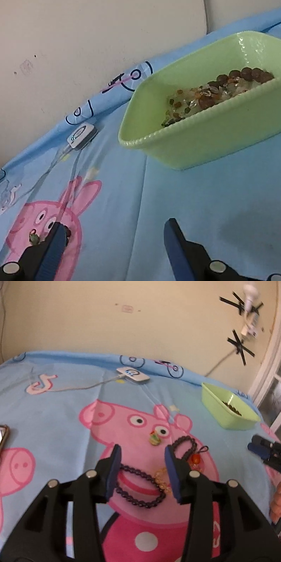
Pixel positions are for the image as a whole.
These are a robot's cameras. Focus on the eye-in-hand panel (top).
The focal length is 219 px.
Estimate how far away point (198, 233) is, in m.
0.135
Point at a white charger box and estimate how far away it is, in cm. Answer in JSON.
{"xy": [81, 135], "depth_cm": 42.3}
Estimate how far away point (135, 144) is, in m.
0.161
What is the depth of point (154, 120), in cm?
24.6
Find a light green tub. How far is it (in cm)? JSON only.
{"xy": [215, 107], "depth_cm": 12.2}
